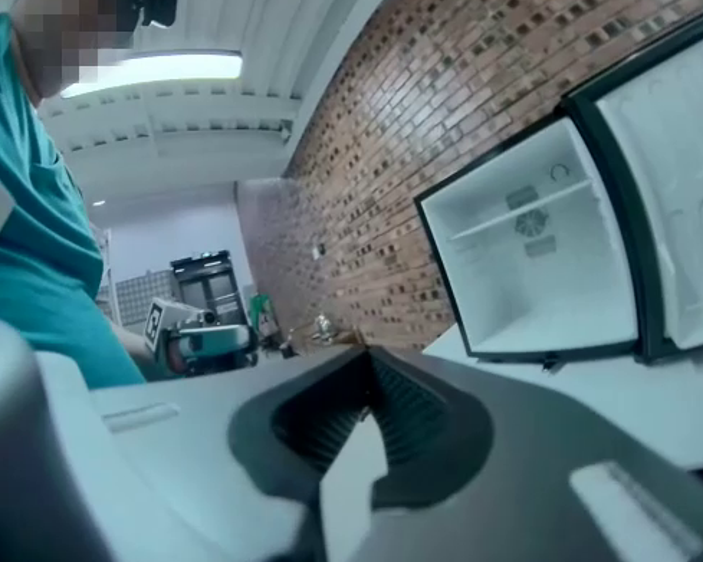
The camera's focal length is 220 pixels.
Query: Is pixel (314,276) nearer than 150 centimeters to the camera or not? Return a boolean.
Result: False
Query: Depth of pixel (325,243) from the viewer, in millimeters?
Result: 1795
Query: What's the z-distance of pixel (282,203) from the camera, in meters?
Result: 2.496
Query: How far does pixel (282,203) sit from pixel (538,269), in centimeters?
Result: 261.2
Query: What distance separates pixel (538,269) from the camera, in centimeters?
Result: 47.1
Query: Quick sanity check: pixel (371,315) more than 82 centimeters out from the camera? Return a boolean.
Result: True
